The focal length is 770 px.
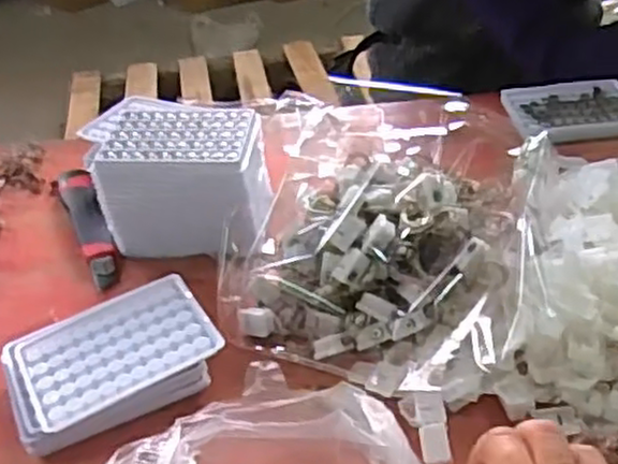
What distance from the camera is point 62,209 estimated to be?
29.11 inches

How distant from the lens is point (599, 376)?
52.0cm

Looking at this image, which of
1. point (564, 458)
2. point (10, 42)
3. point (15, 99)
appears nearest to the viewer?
point (564, 458)

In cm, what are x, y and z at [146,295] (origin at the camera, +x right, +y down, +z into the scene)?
(-12.4, 4.9, 58.8)

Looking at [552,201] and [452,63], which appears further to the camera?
[452,63]

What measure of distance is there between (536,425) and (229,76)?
1636mm

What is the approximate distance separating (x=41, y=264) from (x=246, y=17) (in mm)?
1776

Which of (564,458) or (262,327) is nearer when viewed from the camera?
(564,458)

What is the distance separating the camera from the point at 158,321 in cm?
56.4

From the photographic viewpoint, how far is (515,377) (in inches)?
20.94

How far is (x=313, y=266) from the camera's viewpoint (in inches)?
23.26

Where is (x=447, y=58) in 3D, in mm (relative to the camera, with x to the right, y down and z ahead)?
(189, -235, 1054)

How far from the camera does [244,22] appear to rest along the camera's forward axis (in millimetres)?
2274

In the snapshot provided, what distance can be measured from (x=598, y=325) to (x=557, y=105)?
35.8 cm

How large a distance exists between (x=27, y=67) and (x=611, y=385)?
1.993 meters

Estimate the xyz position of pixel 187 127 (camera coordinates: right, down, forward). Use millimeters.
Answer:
(-106, -91, 672)

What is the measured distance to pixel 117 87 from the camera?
6.455 feet

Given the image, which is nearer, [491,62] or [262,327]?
[262,327]

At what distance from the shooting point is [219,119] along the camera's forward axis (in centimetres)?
68.1

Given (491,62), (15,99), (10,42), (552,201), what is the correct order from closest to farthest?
(552,201)
(491,62)
(15,99)
(10,42)

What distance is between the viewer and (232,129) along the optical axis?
0.661 m

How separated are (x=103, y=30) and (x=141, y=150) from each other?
1.910 m

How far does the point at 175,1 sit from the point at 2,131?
0.969 metres
